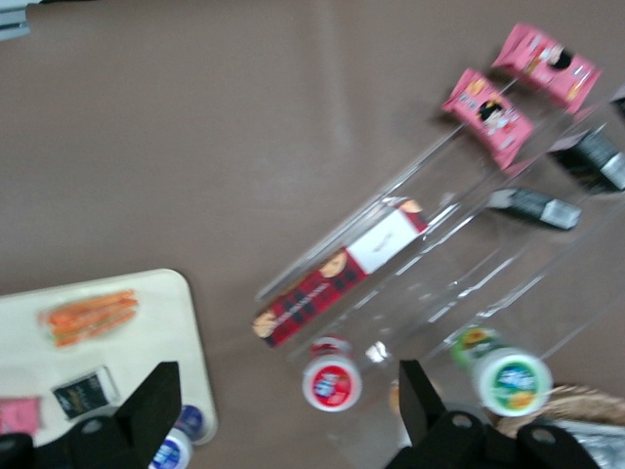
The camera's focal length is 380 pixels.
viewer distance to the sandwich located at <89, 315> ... 0.49 meters
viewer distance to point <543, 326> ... 0.54 meters
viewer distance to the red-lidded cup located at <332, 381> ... 0.38 meters
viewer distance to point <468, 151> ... 0.53 meters
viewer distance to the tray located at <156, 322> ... 0.55 meters
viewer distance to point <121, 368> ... 0.56 meters
